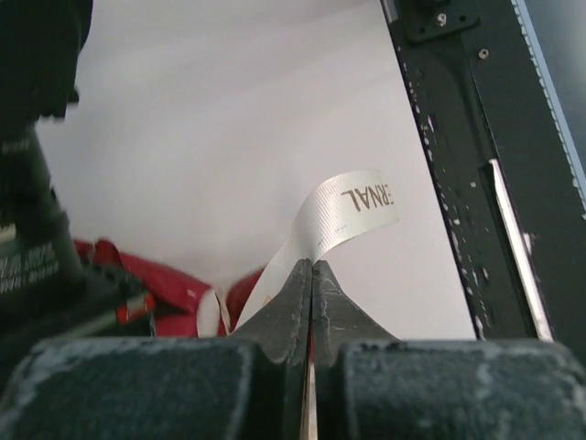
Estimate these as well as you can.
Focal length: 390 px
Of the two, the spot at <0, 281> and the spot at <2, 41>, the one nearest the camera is the spot at <2, 41>.
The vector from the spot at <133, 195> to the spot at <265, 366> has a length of 43.1 centimeters.
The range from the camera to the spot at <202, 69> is 43.7 centimeters.
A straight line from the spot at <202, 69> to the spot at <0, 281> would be 32.3 centimeters long.
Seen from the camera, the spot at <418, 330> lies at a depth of 36.0 centimeters.
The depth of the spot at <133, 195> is 43.6 centimeters.
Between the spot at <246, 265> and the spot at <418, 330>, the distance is 17.9 centimeters.
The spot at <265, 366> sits 4.1 centimeters from the camera.
